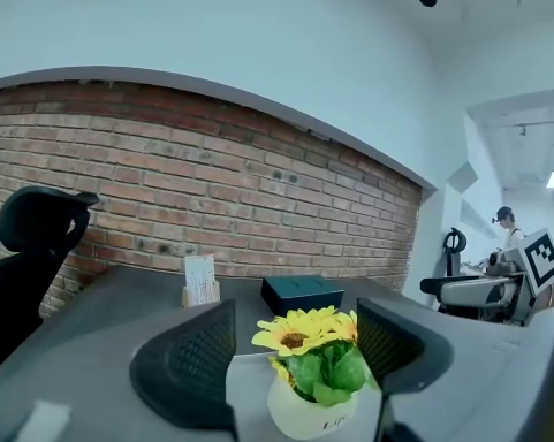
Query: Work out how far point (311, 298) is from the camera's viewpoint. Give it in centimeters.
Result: 48.2 cm
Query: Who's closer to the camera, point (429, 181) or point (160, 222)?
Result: Point (160, 222)
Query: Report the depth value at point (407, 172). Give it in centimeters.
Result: 83.0 cm
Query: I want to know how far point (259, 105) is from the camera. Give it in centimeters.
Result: 56.4 cm
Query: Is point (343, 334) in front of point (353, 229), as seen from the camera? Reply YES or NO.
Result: YES
